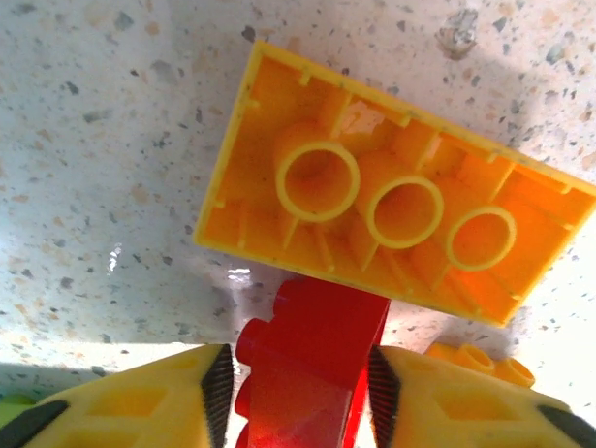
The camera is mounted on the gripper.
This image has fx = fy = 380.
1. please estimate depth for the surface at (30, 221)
about 0.079 metres
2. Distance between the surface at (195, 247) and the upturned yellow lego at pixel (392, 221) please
about 0.045 metres
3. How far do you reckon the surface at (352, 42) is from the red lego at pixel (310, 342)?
about 0.058 metres
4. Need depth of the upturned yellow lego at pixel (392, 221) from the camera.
about 0.069 metres
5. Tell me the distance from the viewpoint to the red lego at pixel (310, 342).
about 0.075 metres
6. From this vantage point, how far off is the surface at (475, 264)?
about 0.069 metres
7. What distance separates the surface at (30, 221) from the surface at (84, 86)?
about 0.032 metres
